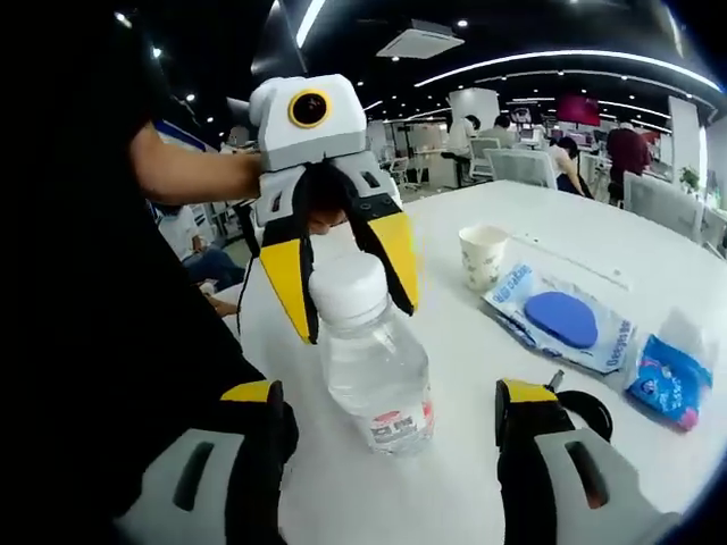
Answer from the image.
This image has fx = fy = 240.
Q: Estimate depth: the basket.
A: Not in this picture
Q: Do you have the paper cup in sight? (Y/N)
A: Y
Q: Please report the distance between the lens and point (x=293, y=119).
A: 11.8 cm
